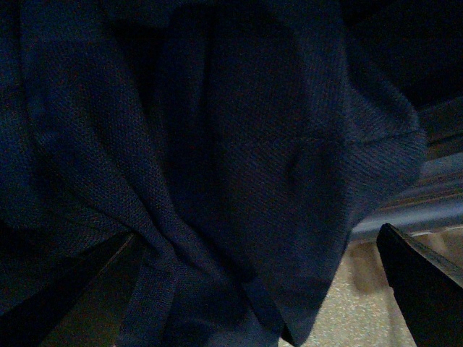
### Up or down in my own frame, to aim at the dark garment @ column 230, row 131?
up

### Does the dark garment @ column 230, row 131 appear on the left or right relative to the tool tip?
left

